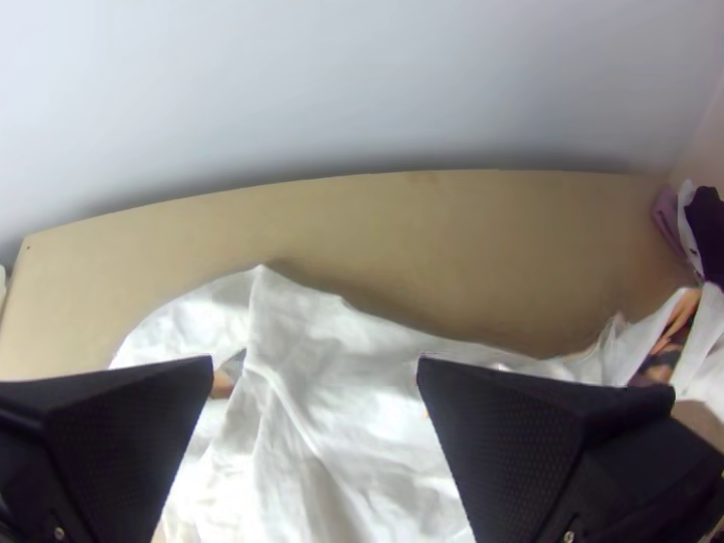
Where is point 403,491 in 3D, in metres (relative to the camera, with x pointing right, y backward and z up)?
(0.033, -0.201, -0.148)

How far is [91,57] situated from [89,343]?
1.209 feet

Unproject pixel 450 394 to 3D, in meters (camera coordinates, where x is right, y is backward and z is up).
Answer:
(0.025, -0.090, -0.034)

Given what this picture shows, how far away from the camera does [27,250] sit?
33.3 cm

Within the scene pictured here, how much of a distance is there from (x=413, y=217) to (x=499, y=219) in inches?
4.38

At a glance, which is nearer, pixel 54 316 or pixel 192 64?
pixel 54 316

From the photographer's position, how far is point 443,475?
20.9 centimetres

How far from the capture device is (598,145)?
573 mm

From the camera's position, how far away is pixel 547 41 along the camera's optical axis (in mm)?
383

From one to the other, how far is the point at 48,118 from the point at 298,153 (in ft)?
1.346

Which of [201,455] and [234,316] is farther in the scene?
[234,316]

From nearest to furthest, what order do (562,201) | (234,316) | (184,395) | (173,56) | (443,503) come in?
(184,395), (443,503), (234,316), (173,56), (562,201)

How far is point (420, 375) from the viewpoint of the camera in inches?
4.21

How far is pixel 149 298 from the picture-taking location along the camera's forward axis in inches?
12.40

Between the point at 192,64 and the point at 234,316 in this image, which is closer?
the point at 234,316

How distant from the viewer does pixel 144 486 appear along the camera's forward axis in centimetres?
5.5

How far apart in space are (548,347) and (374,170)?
1.250 ft

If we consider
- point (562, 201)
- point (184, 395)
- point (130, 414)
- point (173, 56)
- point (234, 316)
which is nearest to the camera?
point (130, 414)

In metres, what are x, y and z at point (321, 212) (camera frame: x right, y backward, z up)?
(-0.046, -0.389, 0.067)

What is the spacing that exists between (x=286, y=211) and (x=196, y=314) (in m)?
0.164

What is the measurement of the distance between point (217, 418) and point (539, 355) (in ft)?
1.007

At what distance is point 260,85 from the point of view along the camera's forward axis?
0.397m

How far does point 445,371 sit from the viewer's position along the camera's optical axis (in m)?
0.092
